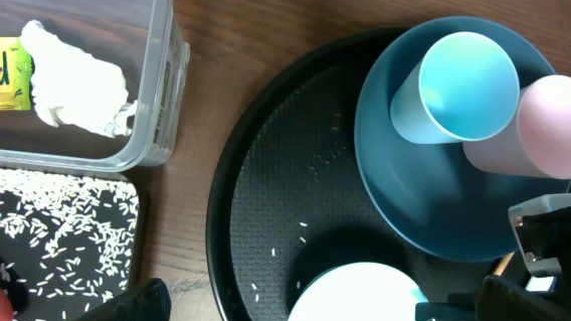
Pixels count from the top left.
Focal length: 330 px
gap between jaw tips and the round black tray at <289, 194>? It measures 19.1 cm.
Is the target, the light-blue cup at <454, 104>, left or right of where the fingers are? right
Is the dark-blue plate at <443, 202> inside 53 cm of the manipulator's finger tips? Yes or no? yes
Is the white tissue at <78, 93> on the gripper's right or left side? Confirmed: left.
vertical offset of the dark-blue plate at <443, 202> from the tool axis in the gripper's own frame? The gripper's vertical error to the dark-blue plate at <443, 202>, expressed in its own frame, is 8.3 cm down.
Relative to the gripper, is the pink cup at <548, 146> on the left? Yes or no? no
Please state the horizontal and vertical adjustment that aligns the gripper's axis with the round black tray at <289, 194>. Move the gripper 3.0 cm to the left and 6.5 cm down.
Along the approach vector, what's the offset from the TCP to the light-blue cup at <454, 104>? 20.2 cm more.
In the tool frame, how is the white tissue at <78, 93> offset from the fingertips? In the tool frame, the offset from the fingertips to the white tissue at <78, 93> is 17.7 cm to the left, 2.5 cm up and 16.6 cm forward.
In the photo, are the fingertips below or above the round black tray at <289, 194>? The fingertips appear below the round black tray at <289, 194> in the photo.
